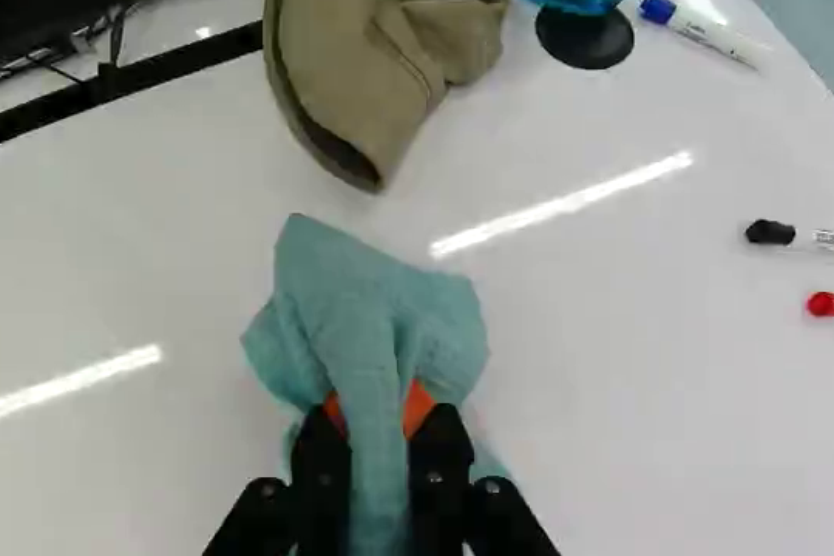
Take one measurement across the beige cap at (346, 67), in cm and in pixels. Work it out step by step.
Actual size ~ 19.0 cm
Edge pixels: (267, 67), (488, 67)
Size in the image = 488 - 267 = 221 px
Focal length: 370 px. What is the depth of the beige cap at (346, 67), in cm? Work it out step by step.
Depth = focal length * actual size / size in the image = 370 * 19.0 / 221 = 31.8 cm
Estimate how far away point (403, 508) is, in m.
0.105
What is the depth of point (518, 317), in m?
0.269
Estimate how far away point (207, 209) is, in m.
0.293
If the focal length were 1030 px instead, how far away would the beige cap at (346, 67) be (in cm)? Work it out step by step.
Depth = focal length * actual size / size in the image = 1030 * 19.0 / 221 = 88.6 cm
